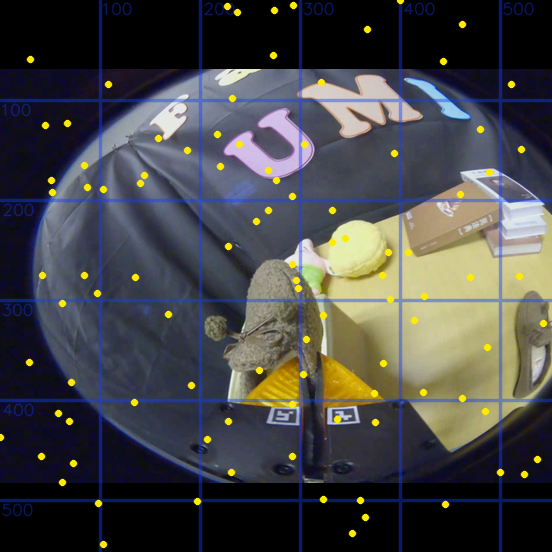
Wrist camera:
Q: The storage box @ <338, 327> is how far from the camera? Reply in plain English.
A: From the lens, the storage box @ <338, 327> is about 249 mm away.
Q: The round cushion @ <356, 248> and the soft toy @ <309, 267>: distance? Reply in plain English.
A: The straight-line distance between the round cushion @ <356, 248> and the soft toy @ <309, 267> is 144 mm.
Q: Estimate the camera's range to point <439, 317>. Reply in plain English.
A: By my estimate, point <439, 317> is 252 mm from the camera.
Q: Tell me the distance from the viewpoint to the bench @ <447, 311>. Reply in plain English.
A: Seen from the camera, the bench @ <447, 311> lies at a depth of 246 mm.
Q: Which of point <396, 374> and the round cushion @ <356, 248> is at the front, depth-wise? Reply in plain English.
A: Comparing point <396, 374> and the round cushion @ <356, 248>, the smaller distance from the camera belongs to point <396, 374>.
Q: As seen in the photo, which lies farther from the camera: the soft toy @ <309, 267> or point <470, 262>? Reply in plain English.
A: Given the soft toy @ <309, 267> and point <470, 262>, the farther one from the lens is the soft toy @ <309, 267>.
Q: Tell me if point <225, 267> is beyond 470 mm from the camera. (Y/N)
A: Y
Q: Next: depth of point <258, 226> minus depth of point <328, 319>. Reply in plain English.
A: With point <328, 319> set to zero depth, point <258, 226> sits at 593 mm.
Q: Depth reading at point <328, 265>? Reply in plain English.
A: Point <328, 265> appears at a camera distance of 526 mm.
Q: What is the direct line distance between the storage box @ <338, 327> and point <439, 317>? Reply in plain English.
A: Taking depth into account, the storage box @ <338, 327> and point <439, 317> are 222 mm apart.
